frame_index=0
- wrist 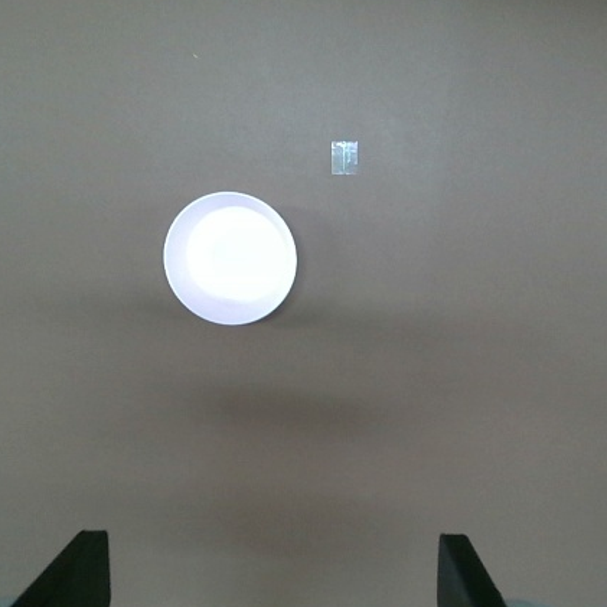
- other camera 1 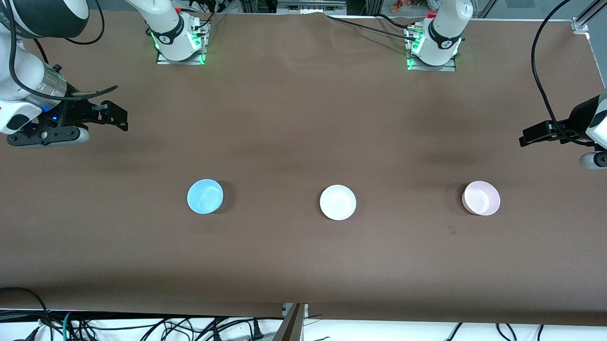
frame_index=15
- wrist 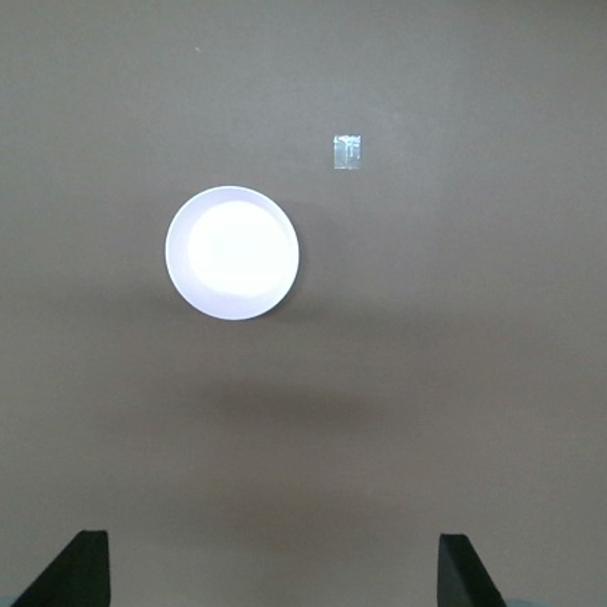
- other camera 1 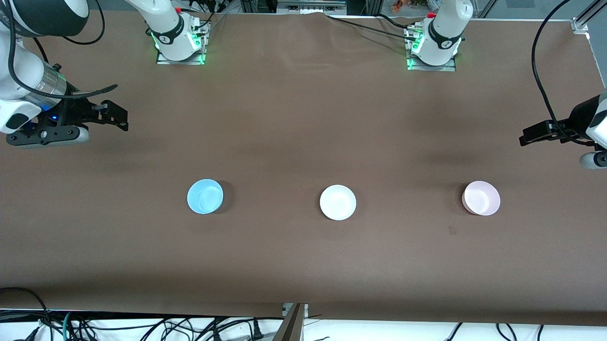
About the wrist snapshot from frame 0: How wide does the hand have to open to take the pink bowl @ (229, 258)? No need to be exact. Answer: around 12 centimeters
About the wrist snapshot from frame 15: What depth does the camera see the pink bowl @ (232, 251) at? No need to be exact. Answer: around 53 centimeters
